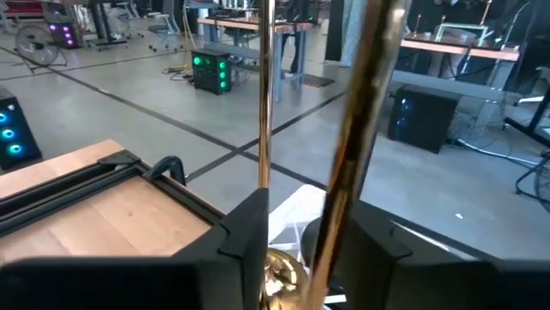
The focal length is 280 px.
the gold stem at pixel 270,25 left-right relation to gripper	left
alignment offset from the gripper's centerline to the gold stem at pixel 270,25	1.2 cm to the left, 6.5 cm up
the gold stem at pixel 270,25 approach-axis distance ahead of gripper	3.0 cm
